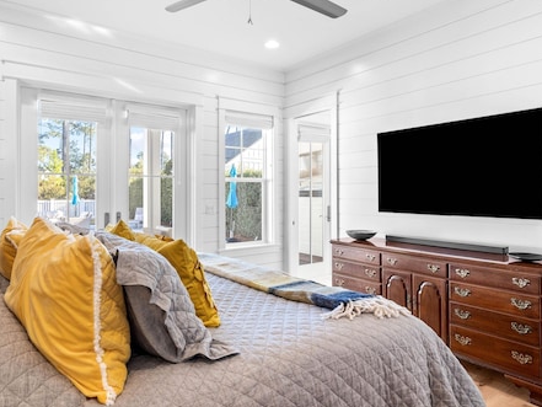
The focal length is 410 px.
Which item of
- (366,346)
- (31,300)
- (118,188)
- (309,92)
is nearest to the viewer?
(31,300)

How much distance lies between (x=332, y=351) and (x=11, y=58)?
3.35 meters

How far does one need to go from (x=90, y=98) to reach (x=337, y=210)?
2.63m

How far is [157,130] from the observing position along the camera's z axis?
4177mm

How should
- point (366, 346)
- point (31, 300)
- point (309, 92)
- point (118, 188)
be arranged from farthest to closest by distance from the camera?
point (309, 92), point (118, 188), point (366, 346), point (31, 300)

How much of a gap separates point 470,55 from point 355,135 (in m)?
1.20

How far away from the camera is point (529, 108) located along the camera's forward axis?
2900 mm

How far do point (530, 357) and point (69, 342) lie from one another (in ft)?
8.40

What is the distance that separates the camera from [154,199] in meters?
4.14

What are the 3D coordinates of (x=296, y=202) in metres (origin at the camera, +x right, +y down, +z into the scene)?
(0.30, -0.02, 5.01)

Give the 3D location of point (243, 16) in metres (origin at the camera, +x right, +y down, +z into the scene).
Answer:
(-0.23, -1.57, 3.45)

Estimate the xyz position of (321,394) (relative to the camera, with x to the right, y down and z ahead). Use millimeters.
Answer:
(143, 548, 1208)

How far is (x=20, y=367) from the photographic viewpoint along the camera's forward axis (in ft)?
3.05

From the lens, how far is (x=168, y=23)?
3.56m

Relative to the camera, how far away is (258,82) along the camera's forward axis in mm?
4753

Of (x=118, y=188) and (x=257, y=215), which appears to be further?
(x=257, y=215)

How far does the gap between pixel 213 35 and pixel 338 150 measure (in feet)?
5.46

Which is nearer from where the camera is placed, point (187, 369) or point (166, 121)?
point (187, 369)

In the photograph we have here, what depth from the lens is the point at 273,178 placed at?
492 centimetres

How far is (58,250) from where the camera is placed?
3.68 ft

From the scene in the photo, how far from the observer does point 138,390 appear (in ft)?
3.34

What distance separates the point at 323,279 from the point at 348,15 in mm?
3059

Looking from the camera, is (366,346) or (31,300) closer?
(31,300)
